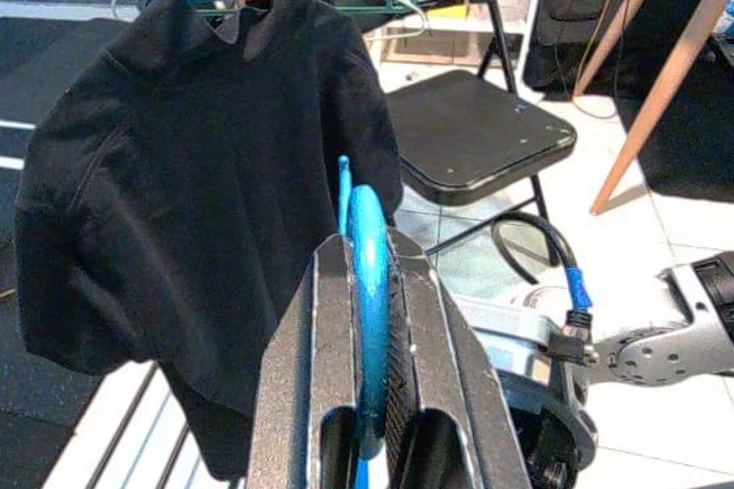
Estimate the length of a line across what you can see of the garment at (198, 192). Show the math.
Actual span ≈ 42.3 cm
Opposite edges: (76, 368), (329, 6)
Span in the image = √((329 - 76)² + (368 - 6)²) = 442 px
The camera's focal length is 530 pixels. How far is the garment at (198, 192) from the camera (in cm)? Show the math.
Depth = focal length × actual span / span in the image = 530 × 42.3 / 442 = 50.7 cm
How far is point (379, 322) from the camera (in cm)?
8.2
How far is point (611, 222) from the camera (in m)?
1.32
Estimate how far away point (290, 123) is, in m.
0.55
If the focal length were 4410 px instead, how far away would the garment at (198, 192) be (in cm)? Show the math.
Depth = focal length × actual span / span in the image = 4410 × 42.3 / 442 = 422.0 cm
